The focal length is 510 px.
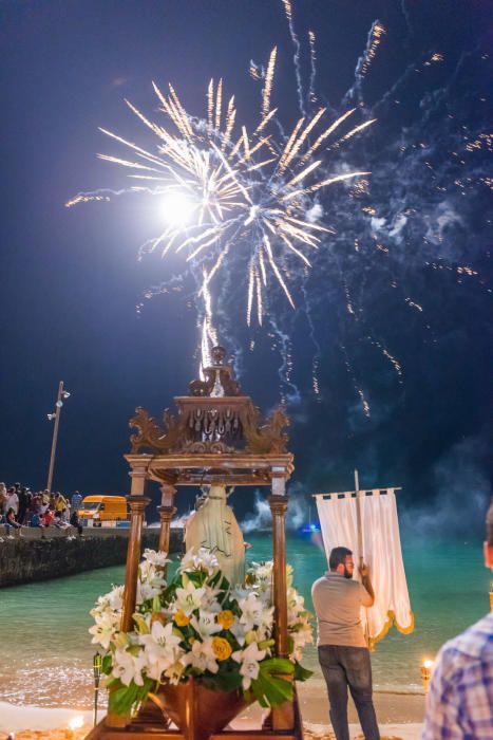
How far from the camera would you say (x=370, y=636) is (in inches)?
288

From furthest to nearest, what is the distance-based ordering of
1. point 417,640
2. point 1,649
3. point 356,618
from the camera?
point 417,640 → point 1,649 → point 356,618

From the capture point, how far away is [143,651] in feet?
13.2

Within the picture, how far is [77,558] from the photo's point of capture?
30.9 meters

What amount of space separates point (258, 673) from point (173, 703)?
0.71 meters

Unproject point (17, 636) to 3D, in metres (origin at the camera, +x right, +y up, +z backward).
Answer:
(-6.64, -7.73, -14.77)

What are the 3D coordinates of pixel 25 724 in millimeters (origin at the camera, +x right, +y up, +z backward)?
(-2984, -4791, -6887)

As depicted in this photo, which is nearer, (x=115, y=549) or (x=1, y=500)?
(x=1, y=500)

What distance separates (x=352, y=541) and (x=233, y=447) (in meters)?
3.72

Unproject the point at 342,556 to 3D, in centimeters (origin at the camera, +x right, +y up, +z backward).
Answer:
(111, -215, -588)

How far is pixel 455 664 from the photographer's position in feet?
5.32

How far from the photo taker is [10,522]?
76.0ft

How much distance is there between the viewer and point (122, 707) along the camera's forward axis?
395 cm

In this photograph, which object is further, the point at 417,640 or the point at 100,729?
the point at 417,640

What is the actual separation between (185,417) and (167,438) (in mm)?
267

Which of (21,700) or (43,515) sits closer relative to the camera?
(21,700)

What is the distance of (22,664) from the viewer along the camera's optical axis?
11547mm

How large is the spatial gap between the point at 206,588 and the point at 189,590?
6.4 inches

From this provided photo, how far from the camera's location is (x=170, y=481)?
618 centimetres

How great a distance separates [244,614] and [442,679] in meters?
2.81

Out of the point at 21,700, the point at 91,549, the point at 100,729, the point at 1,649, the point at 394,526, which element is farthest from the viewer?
the point at 91,549

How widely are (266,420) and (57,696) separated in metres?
7.83

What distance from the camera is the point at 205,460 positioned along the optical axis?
4.70 m
